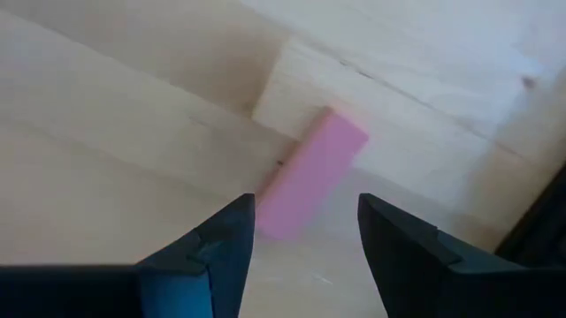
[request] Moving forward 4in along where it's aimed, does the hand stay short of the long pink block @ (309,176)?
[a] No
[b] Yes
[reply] a
